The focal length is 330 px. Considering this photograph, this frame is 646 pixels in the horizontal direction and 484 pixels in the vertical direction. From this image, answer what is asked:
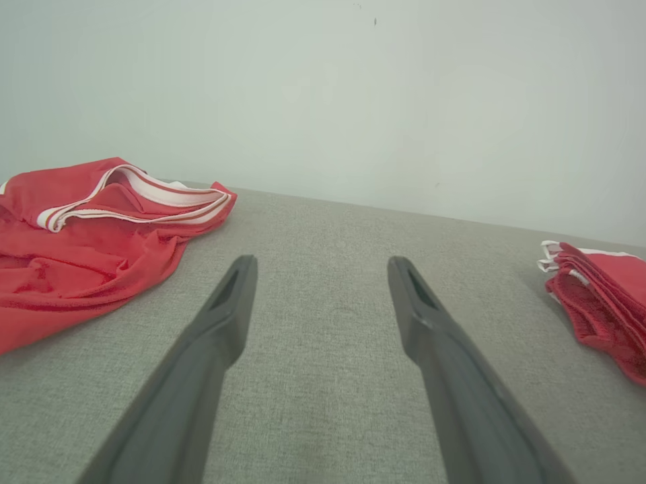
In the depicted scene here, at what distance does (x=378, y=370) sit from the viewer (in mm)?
219

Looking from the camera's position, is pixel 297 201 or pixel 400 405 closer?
pixel 400 405

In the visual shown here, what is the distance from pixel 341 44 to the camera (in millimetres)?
546

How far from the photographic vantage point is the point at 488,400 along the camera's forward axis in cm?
6.1

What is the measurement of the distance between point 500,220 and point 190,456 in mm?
753

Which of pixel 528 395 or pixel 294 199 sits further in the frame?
pixel 294 199

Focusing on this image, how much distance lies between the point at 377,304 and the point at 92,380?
209 mm

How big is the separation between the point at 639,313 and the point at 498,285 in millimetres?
107

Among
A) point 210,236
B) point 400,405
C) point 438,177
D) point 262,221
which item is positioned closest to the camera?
point 400,405

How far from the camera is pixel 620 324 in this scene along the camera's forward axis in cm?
26.1

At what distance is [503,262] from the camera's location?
37.2 cm

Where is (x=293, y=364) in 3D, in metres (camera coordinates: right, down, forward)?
(-0.020, 0.083, 0.215)

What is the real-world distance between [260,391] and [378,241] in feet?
0.722

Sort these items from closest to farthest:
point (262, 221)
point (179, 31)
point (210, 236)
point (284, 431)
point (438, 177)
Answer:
point (284, 431) → point (210, 236) → point (262, 221) → point (179, 31) → point (438, 177)

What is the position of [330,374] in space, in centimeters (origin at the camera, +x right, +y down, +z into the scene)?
(0.5, 8.8, 21.3)

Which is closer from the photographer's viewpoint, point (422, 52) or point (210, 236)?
point (210, 236)

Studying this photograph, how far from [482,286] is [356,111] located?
40.2cm

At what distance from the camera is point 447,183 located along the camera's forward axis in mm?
655

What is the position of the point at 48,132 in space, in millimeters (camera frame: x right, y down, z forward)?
(-534, -214, 600)

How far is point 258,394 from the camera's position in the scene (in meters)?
0.195

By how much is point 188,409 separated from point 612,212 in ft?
2.938

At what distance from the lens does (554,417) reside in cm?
21.0

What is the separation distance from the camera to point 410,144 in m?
0.620
